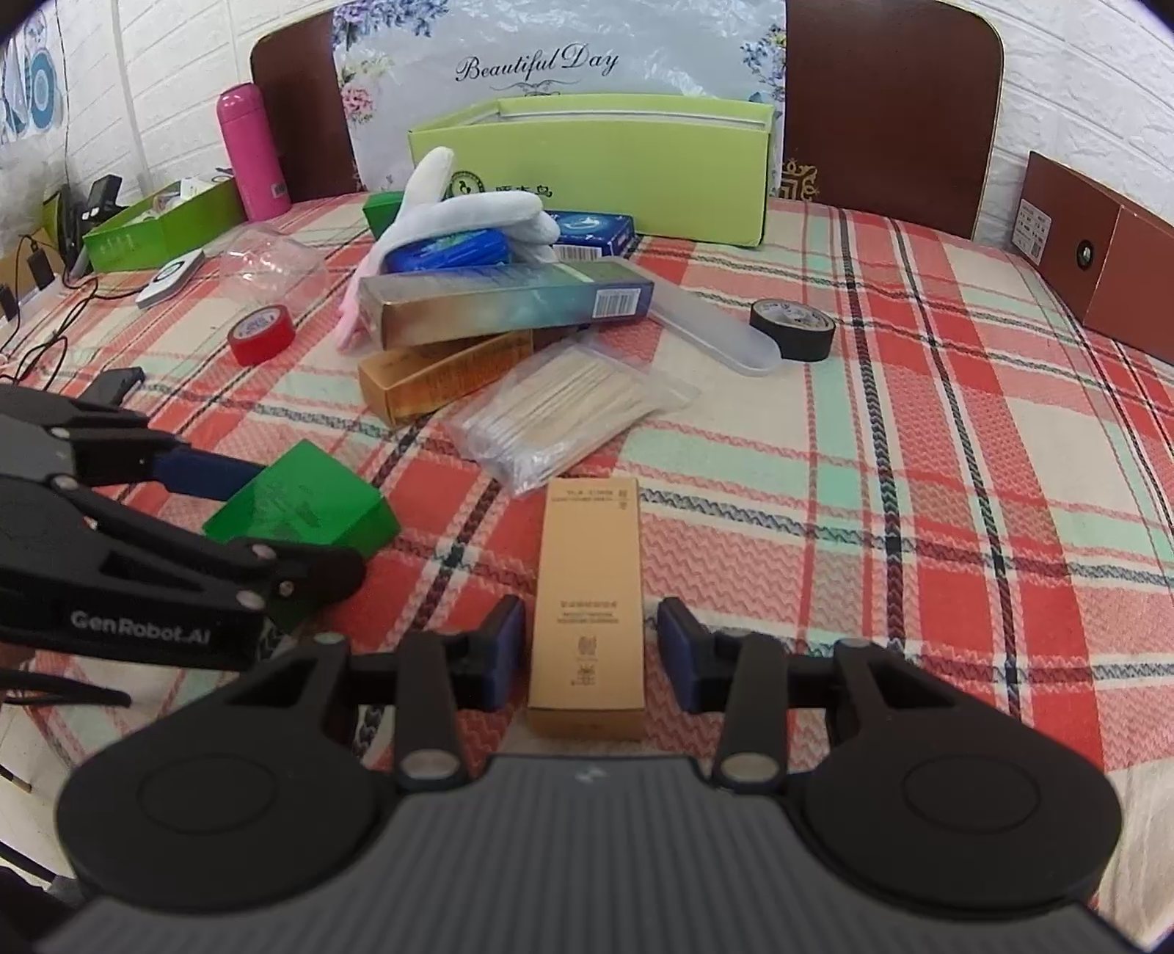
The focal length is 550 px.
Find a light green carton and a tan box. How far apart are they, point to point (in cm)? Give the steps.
Light green carton: pixel (679, 164), depth ≈ 32.2 cm
Tan box: pixel (588, 610), depth ≈ 13.2 cm
Difference in the image plane ≈ 25.0 cm
Depth difference = 32.2 - 13.2 = 19.0 cm
Distance = √(difference in the image plane² + depth difference²) = √(25.0² + 19.0²) = 31.4 cm
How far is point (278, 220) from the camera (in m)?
0.522
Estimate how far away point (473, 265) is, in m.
0.255
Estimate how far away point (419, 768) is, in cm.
5.6
